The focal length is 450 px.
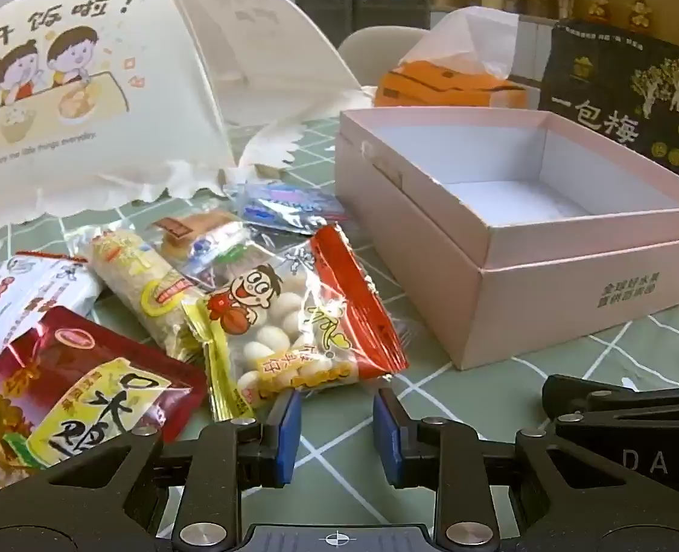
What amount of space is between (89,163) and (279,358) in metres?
0.30

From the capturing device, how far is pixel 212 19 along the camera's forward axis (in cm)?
72.4

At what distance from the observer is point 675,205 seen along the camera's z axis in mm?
239

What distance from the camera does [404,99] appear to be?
46.9 cm

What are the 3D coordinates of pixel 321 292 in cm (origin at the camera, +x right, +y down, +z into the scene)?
(-0.8, 0.7, 18.7)

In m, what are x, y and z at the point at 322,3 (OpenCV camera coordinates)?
(-0.072, -1.210, 1.748)

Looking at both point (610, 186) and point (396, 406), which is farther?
point (610, 186)

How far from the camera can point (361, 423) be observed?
0.17 m

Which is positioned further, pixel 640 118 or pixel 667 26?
pixel 667 26

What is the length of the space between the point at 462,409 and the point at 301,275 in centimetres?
8.6

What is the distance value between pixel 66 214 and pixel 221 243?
0.624ft

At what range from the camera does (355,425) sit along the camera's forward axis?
16.4cm

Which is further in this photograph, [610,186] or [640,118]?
[640,118]

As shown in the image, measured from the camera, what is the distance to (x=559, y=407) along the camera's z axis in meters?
0.16

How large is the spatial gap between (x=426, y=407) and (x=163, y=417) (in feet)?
0.33

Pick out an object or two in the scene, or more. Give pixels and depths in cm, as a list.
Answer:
- tabletop [454, 378]: 18.3 cm

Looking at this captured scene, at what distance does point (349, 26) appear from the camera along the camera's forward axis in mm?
1686

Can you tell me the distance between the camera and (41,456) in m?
0.13
